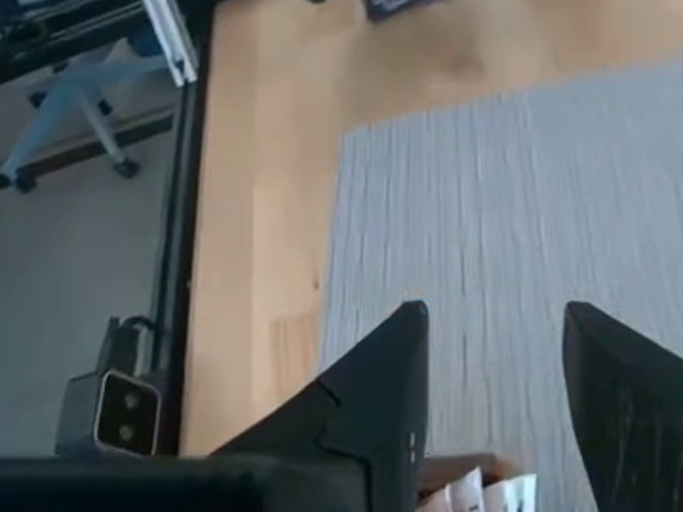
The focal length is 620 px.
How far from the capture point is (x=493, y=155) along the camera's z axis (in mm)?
394

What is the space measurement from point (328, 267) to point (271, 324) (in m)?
0.050

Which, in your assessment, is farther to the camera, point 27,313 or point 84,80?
point 84,80

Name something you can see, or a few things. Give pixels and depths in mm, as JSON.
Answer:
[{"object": "grey mat", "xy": [636, 217], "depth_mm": 329}]

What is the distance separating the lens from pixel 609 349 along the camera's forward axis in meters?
0.079

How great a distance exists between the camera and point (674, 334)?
29.0 centimetres

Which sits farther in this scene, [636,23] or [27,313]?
[27,313]

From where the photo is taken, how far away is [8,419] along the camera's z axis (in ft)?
5.341

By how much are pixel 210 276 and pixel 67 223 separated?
65.29 inches

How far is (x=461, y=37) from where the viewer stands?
1.524 feet

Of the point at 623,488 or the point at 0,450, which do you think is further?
the point at 0,450

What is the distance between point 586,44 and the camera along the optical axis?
1.345ft

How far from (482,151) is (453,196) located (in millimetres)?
39

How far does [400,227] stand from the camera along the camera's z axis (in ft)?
1.300

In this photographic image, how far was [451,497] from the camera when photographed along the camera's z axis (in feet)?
0.755

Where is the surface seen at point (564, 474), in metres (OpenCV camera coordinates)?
(0.106, 0.105, 0.282)

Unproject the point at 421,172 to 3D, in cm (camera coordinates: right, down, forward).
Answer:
(5.5, -5.7, 41.2)

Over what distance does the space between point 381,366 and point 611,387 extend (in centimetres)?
3.2
